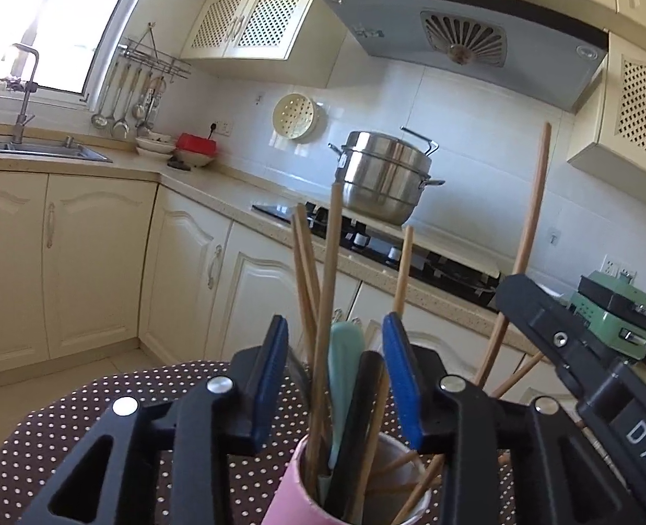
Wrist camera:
The camera sees the pink cup at <325, 517> at a depth of 11.7 cm.
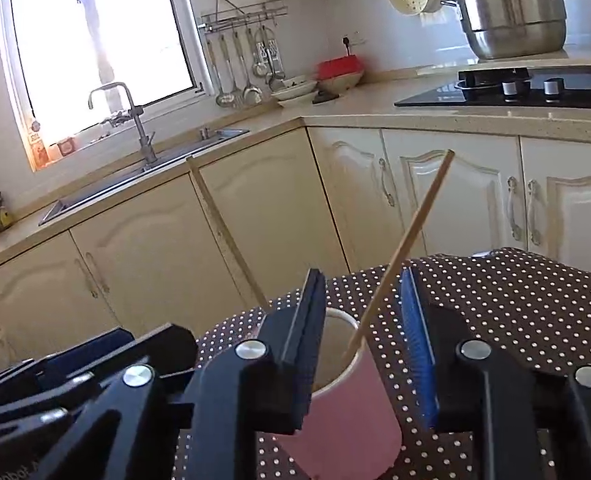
The camera sees the cup at <349, 436> at a depth of 20.0 cm.
